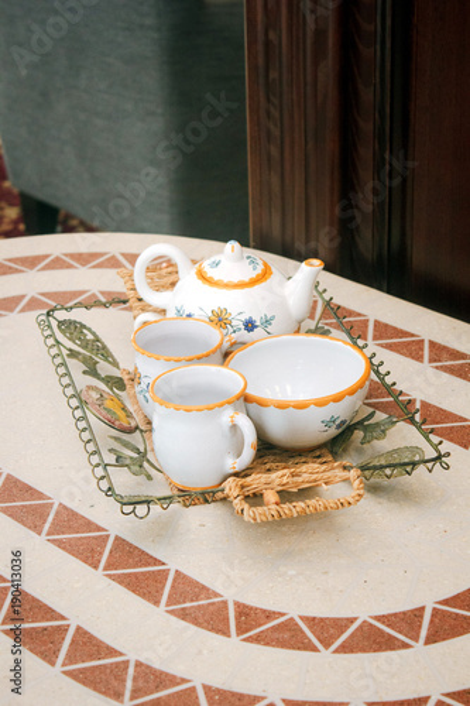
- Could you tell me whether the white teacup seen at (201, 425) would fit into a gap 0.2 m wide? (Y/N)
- Y
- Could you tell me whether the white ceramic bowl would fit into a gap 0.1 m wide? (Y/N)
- N
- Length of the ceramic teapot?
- 0.19 m
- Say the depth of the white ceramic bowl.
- 1.39 m
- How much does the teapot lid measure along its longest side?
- 0.08 m
